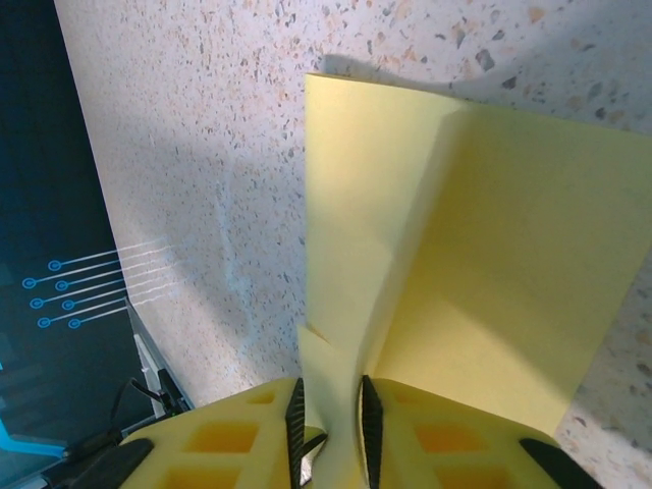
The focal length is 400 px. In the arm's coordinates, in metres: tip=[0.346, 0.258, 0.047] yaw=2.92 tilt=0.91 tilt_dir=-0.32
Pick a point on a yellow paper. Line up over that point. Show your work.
Yellow paper: at (528, 206)
Spot straight below the gripper: (435, 338)
Gap right in the picture ≈ 0.020 m
Gap up in the picture ≈ 0.043 m
Picture right, in the arm's axes = (cos(yaw), sin(yaw)) = (cos(2.92), sin(2.92)) = (-0.976, 0.220)
Picture up, in the arm's axes = (-sin(yaw), cos(yaw)) = (-0.220, -0.976)
Move = gap right × picture right + gap up × picture up = 0.020 × (-0.976, 0.220) + 0.043 × (-0.220, -0.976) = (-0.029, -0.038) m
New position = tip + move = (0.346, 0.258) + (-0.029, -0.038) = (0.317, 0.220) m
Distance to move = √((-0.029)² + (-0.038)²) = 0.048 m
Already lined up (within 0.02 m)? 0.048 ≥ 0.02, so no
